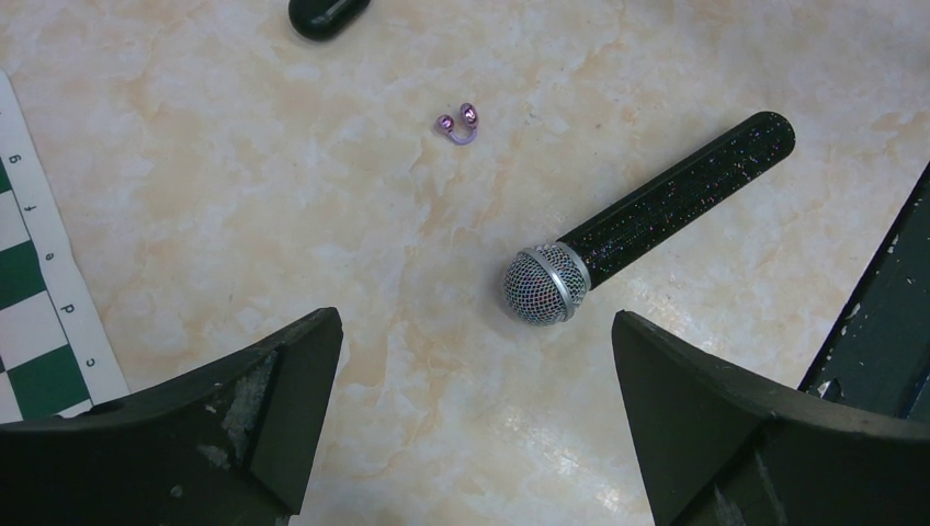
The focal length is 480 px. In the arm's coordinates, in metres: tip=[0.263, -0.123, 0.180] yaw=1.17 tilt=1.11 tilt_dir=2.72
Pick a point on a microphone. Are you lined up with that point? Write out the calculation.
Microphone: at (556, 271)
Spot straight below the gripper: (461, 352)
Offset right in the picture ≈ 0.053 m
Offset up in the picture ≈ 0.044 m
Picture right, in the arm's axes = (cos(yaw), sin(yaw)) = (cos(1.17), sin(1.17)) = (0.390, 0.921)
Picture up, in the arm's axes = (-sin(yaw), cos(yaw)) = (-0.921, 0.390)
Move = offset right · picture right + offset up · picture up = 0.053 · (0.390, 0.921) + 0.044 · (-0.921, 0.390) = (-0.020, 0.066) m
Goal = tip + move = (0.263, -0.123) + (-0.020, 0.066) = (0.243, -0.057) m
Distance to move = √((-0.020)² + 0.066²) = 0.069 m
Lined up (within 0.02 m)? 0.069 ≥ 0.02, so no
